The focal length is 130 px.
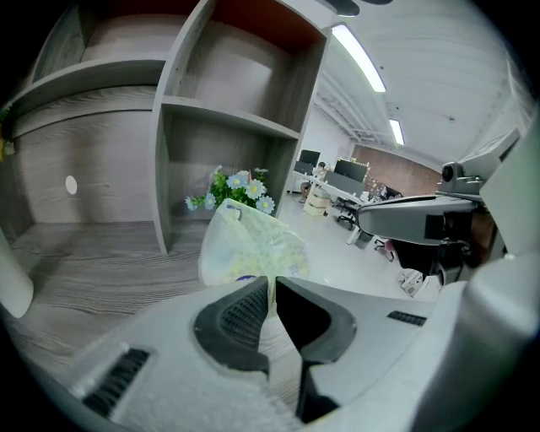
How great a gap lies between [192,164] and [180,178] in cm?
4.6

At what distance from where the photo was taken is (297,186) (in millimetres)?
3528

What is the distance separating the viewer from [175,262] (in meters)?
0.21

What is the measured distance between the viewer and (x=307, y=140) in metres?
3.01

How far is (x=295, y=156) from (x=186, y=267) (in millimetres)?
312

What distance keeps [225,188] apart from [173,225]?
0.18 metres

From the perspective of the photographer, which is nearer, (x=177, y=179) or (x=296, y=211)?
(x=177, y=179)

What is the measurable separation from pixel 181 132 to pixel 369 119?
4025 millimetres

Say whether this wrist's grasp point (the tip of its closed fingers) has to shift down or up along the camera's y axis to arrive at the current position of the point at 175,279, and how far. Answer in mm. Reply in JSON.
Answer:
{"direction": "down", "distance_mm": 60}

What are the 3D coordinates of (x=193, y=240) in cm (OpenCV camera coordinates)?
(-18.1, 5.9, 27.2)

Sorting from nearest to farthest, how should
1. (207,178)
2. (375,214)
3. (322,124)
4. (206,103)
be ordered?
1. (375,214)
2. (206,103)
3. (207,178)
4. (322,124)

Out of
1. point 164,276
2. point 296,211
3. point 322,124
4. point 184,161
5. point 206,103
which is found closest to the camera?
point 206,103

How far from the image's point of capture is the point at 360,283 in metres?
1.22

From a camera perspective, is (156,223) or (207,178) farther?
(207,178)

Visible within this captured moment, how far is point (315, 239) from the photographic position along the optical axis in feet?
6.08

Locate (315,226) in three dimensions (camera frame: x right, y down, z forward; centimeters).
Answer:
(80.4, 20.5, 222.6)

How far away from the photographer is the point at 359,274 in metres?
1.35

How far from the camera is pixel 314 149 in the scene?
3252 mm

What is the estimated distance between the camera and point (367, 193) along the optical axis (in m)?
1.70

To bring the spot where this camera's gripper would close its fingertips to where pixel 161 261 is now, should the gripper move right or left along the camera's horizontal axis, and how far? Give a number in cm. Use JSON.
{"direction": "left", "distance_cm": 21.8}

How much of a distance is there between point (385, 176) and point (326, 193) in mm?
2767

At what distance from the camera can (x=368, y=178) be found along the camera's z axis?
5.582 ft

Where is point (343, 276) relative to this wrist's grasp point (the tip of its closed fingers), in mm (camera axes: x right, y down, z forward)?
(844, 659, 1175)

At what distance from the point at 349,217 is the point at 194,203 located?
3307 millimetres

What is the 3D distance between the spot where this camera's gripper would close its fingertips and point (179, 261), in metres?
0.22

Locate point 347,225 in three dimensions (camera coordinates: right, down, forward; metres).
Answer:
(1.755, 0.241, 2.666)

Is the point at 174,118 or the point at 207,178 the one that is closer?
the point at 174,118
